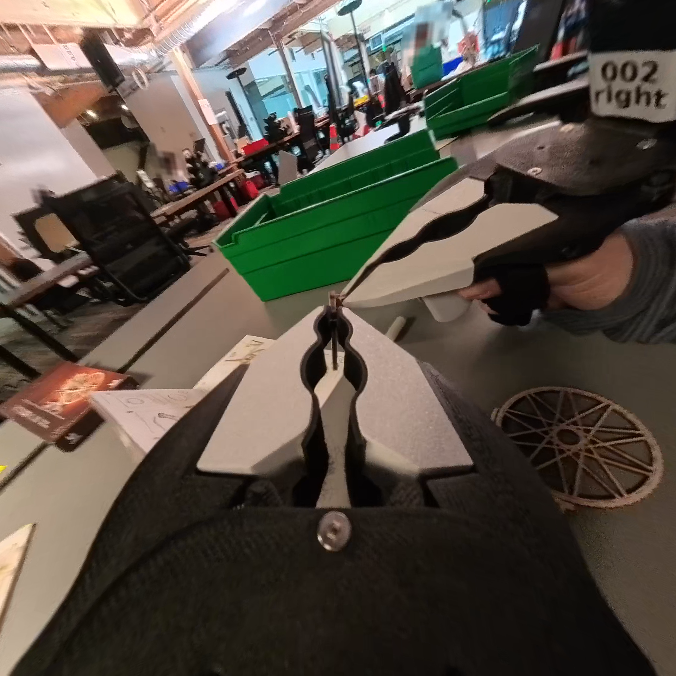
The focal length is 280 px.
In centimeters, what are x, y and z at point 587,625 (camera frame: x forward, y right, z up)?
(4.3, 3.7, -4.3)

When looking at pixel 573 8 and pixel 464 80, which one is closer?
pixel 464 80

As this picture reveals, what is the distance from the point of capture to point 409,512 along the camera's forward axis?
0.05 metres

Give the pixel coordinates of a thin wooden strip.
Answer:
(333,340)

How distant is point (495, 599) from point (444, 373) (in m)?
0.18

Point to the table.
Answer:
[512,351]

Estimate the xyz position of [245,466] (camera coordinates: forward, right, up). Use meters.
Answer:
(0.064, -0.021, -0.029)

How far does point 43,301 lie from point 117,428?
2577mm

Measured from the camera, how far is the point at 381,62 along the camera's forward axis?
483.3 cm

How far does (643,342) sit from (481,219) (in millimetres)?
135

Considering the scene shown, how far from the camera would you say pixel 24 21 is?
3.73 meters

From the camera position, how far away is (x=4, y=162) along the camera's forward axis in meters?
4.75

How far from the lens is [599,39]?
12.1cm

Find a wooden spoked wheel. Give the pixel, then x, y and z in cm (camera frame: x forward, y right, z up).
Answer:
(581, 447), at (14.4, 12.4, -5.6)

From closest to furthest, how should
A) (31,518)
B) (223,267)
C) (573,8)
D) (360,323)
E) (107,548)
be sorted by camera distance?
(107,548), (360,323), (31,518), (223,267), (573,8)

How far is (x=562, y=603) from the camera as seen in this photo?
0.04 m

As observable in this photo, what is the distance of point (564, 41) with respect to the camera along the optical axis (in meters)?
2.23

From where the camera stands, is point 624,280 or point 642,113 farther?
point 624,280

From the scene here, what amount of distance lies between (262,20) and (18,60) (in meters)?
3.62

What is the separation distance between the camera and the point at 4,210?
4751 millimetres
